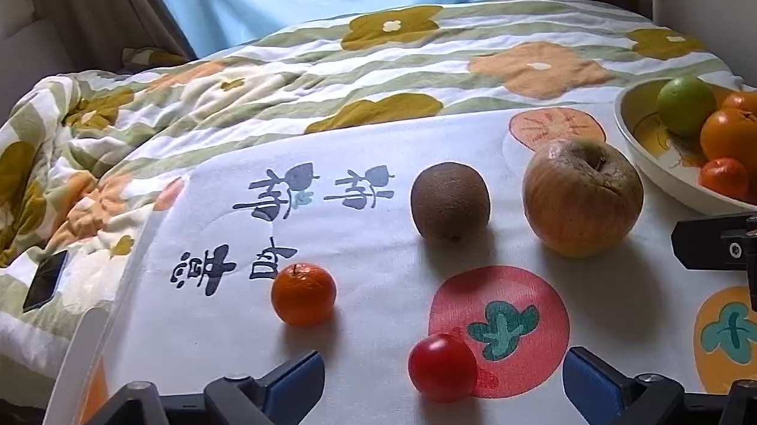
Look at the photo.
Q1. Is the small red fruit @ (x=443, y=367) narrower than a width of 0.05 m?
A1. Yes.

Q2. Moving the bowl @ (x=637, y=106) toward the small red fruit @ (x=443, y=367): is that a move to the left or to the right in this view?
A2. Left.

Q3. Down or up in the picture: which way must the bowl @ (x=637, y=106) go to end up at the small red fruit @ (x=443, y=367)?
A3. Down.

Q4. With the bowl @ (x=637, y=106) as the destination, does the small red fruit @ (x=443, y=367) travel closer to the camera or farther from the camera?
A4. Farther.

